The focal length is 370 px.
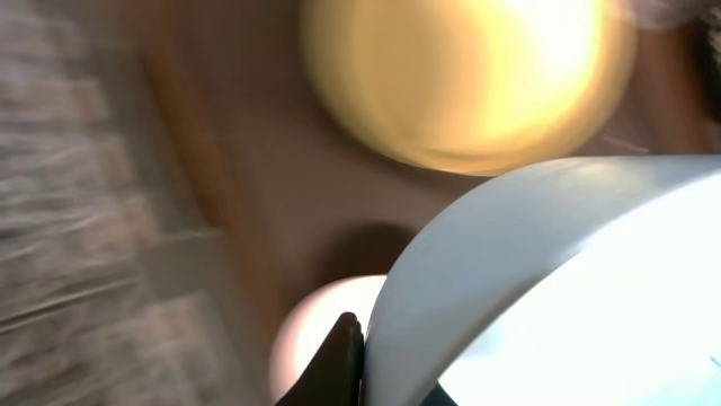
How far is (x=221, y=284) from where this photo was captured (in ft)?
0.91

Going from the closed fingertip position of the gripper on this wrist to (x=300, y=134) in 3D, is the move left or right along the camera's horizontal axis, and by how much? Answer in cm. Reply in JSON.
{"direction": "left", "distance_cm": 4.6}

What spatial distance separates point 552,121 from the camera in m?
0.26

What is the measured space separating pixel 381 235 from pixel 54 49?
29.6cm

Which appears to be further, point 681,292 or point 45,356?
point 45,356

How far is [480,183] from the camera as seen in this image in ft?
0.87

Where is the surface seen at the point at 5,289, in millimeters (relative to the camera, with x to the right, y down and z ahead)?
(-287, 69, 291)

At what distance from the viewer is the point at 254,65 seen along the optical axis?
27.7cm

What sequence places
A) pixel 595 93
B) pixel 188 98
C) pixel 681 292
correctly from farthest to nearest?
1. pixel 188 98
2. pixel 595 93
3. pixel 681 292

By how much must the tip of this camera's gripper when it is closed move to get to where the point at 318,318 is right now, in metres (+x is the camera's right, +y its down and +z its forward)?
(-0.032, 0.052, 0.178)

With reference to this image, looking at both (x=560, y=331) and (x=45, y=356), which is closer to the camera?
(x=560, y=331)

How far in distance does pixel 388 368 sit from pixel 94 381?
0.33 meters

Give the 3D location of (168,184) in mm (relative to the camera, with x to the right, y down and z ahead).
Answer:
(-151, -15, 283)

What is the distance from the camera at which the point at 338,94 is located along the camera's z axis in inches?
10.68

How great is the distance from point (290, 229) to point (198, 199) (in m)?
0.07

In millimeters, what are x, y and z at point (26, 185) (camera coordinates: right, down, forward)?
(-266, -14, 286)

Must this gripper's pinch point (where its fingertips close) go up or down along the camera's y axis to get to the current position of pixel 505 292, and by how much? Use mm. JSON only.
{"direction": "up", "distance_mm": 19}

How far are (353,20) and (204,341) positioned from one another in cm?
26.6

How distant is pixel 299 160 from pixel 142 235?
0.14 m

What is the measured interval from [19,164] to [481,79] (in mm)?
362

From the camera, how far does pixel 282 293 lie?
27.6 centimetres

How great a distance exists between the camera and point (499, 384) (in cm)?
11.4

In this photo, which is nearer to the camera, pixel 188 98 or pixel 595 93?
pixel 595 93

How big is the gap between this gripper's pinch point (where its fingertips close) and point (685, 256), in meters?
0.09

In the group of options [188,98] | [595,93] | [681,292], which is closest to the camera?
[681,292]

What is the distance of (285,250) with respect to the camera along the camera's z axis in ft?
0.90

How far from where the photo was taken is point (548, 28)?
25.5 cm
